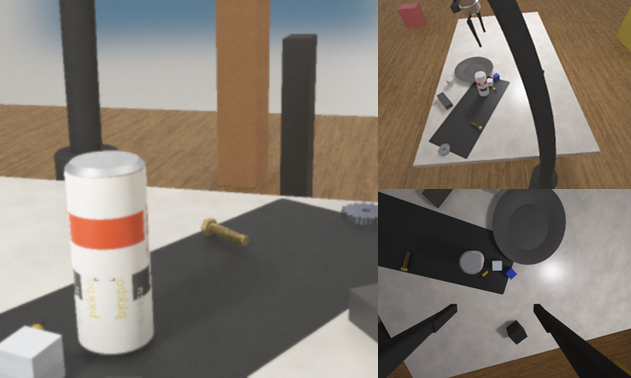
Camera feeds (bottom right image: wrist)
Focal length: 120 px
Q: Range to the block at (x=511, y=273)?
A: about 15.8 inches
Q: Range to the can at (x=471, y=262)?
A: about 10.6 inches
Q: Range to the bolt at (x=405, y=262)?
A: about 14.2 inches
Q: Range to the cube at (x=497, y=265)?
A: about 15.1 inches
